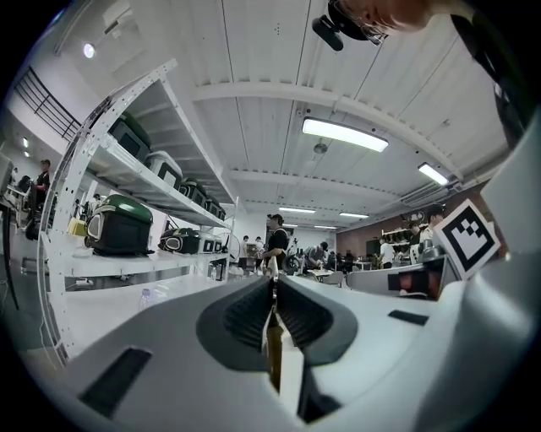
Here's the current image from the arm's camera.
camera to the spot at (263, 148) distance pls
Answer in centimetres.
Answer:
Roughly 209.9 centimetres from the viewpoint.
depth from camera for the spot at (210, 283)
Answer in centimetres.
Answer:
Estimated at 142.7 centimetres.
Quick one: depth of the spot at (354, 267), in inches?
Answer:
Somewhere near 126.8 inches.
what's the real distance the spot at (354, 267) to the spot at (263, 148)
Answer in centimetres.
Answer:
~392.4 centimetres
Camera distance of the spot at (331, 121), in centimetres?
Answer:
The depth is 113.8 centimetres.
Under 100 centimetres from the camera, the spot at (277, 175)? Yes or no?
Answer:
no
